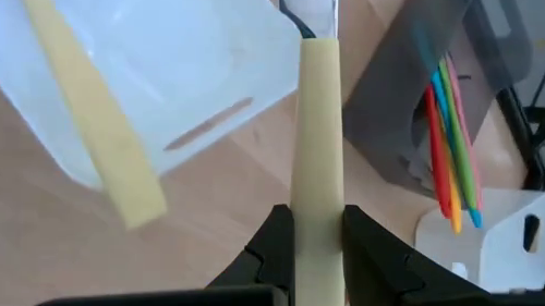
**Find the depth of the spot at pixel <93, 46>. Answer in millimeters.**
Depth: 205 mm.

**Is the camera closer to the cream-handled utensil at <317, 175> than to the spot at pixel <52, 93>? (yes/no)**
Yes.

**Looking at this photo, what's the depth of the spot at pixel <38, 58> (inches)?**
Approximately 7.6 in.

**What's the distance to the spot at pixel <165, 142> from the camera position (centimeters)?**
That's 23.3 cm.

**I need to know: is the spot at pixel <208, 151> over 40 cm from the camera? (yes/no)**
No.

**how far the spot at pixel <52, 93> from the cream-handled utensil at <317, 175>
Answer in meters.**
approx 0.171 m

